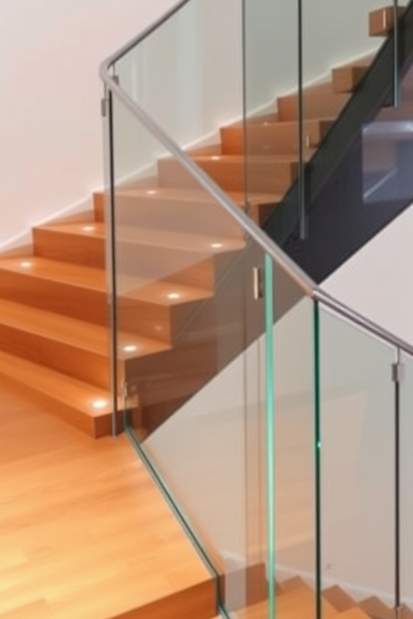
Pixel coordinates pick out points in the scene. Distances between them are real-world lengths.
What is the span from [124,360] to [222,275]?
0.70 metres

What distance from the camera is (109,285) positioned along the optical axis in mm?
3132

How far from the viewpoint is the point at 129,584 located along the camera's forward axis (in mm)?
2226

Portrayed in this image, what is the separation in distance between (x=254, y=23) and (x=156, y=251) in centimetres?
130

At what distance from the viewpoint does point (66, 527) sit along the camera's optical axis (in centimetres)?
246

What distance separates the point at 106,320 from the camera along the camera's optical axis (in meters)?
3.53

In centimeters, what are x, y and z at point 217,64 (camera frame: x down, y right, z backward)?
(-118, 5, -385)

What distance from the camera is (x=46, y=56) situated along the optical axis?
15.4ft

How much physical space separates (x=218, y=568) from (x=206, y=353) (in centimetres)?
63

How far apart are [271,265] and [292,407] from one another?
0.36 m

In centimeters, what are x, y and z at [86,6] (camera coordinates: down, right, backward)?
(-181, -72, -477)

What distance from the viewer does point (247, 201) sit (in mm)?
3525

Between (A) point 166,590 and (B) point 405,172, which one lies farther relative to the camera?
(B) point 405,172

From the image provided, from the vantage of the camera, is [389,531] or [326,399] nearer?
[326,399]

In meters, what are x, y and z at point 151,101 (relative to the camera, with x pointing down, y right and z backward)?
(-0.98, -0.26, -3.76)

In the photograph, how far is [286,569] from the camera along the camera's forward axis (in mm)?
2101

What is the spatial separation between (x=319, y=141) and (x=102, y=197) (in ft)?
5.99

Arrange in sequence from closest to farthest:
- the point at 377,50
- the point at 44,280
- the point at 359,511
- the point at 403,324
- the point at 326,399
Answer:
the point at 326,399, the point at 359,511, the point at 377,50, the point at 44,280, the point at 403,324

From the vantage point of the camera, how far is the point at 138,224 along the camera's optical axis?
2998 millimetres

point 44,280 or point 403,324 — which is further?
point 403,324

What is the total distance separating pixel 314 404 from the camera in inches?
76.0

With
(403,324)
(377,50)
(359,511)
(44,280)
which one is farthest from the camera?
(403,324)

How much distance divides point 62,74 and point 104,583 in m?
3.36
